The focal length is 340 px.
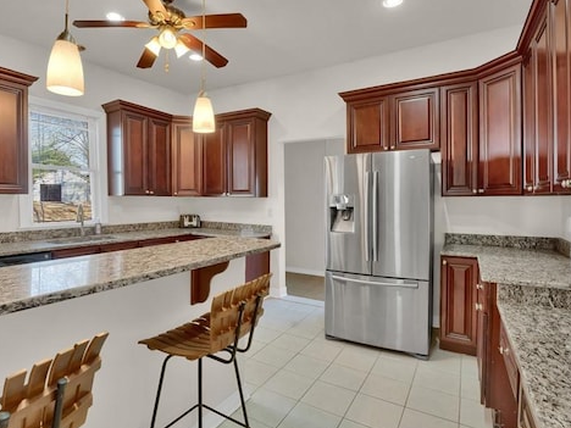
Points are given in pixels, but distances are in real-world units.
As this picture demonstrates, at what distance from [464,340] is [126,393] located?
285cm

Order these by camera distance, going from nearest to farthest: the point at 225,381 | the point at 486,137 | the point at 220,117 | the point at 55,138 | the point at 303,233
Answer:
1. the point at 225,381
2. the point at 486,137
3. the point at 55,138
4. the point at 220,117
5. the point at 303,233

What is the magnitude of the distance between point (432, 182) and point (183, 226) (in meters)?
3.54

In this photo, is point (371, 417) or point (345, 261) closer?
point (371, 417)

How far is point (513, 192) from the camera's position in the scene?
2.83 metres

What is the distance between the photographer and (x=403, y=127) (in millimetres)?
3372

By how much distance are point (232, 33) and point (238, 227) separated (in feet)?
8.51

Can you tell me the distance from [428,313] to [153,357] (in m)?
2.38

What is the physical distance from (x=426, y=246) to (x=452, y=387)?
3.50ft

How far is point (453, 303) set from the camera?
10.3 feet

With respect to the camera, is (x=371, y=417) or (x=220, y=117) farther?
(x=220, y=117)

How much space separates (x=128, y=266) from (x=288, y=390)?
5.98ft

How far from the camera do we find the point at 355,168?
10.5 feet

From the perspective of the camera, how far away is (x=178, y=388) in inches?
71.6

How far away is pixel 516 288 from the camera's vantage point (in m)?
1.93

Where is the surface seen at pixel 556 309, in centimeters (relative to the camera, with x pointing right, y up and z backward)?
(134, -47, -179)

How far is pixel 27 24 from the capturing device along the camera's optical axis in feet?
9.62

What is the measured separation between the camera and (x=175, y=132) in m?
4.57

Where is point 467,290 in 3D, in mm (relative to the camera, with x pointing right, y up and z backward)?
(1559, -653, -3039)

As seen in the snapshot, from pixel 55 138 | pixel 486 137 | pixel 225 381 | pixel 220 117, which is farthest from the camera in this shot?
pixel 220 117

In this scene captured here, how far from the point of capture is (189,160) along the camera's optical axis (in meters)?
4.68

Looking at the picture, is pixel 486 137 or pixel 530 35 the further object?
pixel 486 137

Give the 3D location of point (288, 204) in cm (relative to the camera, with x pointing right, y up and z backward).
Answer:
(4, 19, -617)
